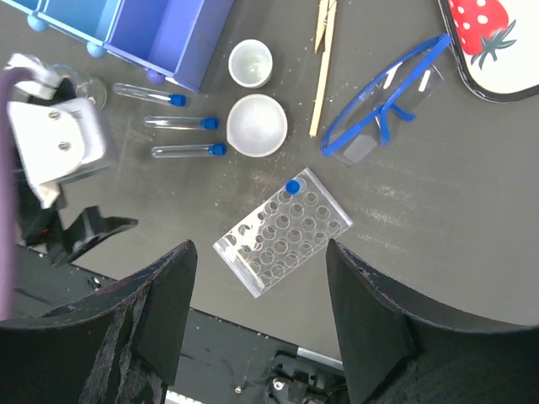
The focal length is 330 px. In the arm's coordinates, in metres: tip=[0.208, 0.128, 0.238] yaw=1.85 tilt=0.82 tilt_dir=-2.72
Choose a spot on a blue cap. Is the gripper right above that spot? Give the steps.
Blue cap: pixel (210, 124)
Going straight down, the gripper lands at: (294, 210)
Offset right in the picture ≈ -0.094 m
Offset up in the picture ≈ 0.098 m
Picture right, in the arm's axes = (cos(yaw), sin(yaw)) = (cos(1.85), sin(1.85)) = (-0.276, 0.961)
Picture up, in the arm's axes = (-sin(yaw), cos(yaw)) = (-0.961, -0.276)
Move = offset right × picture right + offset up × picture up = -0.094 × (-0.276, 0.961) + 0.098 × (-0.961, -0.276) = (-0.068, -0.117) m
Goal = tip + move = (0.208, 0.128) + (-0.068, -0.117) = (0.140, 0.011) m
Distance to move = √((-0.068)² + (-0.117)²) = 0.135 m
Lined up (within 0.02 m)? 0.135 ≥ 0.02, so no
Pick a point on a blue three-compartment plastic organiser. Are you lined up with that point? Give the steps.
Blue three-compartment plastic organiser: pixel (169, 37)
Going straight down, the gripper lands at: (294, 210)
Offset right in the picture ≈ -0.143 m
Offset up in the picture ≈ 0.197 m
Picture right, in the arm's axes = (cos(yaw), sin(yaw)) = (cos(1.85), sin(1.85)) = (-0.276, 0.961)
Picture up, in the arm's axes = (-sin(yaw), cos(yaw)) = (-0.961, -0.276)
Move = offset right × picture right + offset up × picture up = -0.143 × (-0.276, 0.961) + 0.197 × (-0.961, -0.276) = (-0.150, -0.192) m
Goal = tip + move = (0.208, 0.128) + (-0.150, -0.192) = (0.058, -0.064) m
Distance to move = √((-0.150)² + (-0.192)²) = 0.244 m
Lined up (within 0.02 m)? 0.244 ≥ 0.02, so no
